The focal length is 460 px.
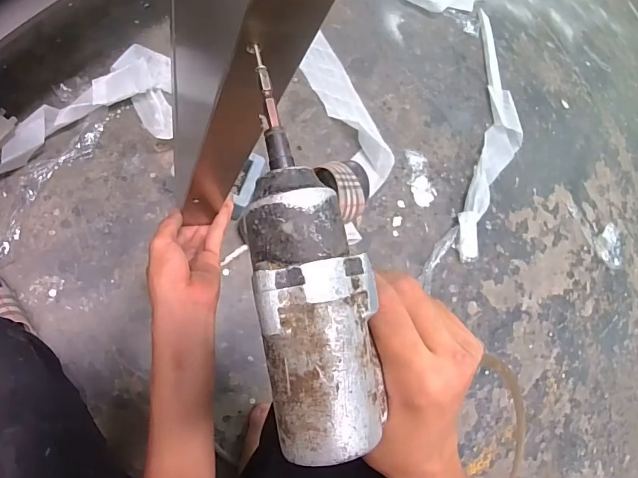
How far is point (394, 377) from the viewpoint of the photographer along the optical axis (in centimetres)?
20.6

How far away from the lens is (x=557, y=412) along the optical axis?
949 millimetres

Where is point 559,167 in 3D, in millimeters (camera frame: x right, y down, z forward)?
(715, -202, 1197)

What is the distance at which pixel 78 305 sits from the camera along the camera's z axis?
615 mm

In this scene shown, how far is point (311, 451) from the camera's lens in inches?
6.86

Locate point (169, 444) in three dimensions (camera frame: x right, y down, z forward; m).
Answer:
(-0.121, 0.177, 0.347)

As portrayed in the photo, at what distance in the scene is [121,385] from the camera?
2.022 ft

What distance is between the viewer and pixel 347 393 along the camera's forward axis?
178 millimetres

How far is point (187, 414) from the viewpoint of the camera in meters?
0.36

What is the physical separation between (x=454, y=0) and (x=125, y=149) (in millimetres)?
1023

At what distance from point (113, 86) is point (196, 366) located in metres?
0.55

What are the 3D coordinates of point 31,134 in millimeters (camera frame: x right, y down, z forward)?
(-450, -172, 609)

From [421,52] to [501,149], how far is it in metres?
0.31

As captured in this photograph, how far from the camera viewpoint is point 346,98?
3.023 feet

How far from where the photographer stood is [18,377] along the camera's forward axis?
0.746ft
